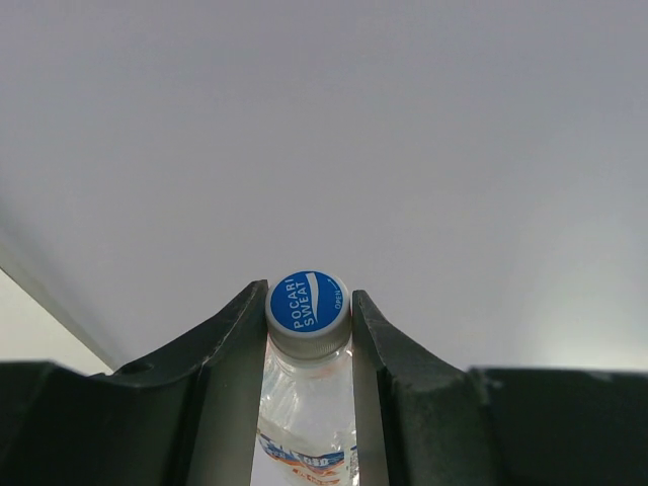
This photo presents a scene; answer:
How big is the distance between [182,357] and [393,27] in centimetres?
26.3

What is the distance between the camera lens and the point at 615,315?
24.89 inches

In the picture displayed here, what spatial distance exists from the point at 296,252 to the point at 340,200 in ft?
0.34

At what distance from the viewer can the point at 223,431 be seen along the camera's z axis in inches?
3.25

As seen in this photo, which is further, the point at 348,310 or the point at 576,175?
the point at 576,175

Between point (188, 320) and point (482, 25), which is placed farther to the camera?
point (188, 320)

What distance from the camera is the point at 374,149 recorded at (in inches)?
13.88

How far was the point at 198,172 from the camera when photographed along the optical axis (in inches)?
14.65

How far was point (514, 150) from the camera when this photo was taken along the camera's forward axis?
36.0 centimetres

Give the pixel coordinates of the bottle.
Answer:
(308, 302)

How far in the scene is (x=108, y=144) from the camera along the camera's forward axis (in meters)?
0.34

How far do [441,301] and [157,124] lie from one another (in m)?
0.44

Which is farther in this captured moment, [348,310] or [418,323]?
[418,323]

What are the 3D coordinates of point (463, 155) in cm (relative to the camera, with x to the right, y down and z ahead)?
(12.9, -8.4, 36.2)

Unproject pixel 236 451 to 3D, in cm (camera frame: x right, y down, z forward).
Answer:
(-2.0, 4.9, 9.5)

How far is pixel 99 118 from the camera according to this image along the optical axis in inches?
12.63

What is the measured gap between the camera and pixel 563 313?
624mm

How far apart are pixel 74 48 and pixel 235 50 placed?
11.1 centimetres
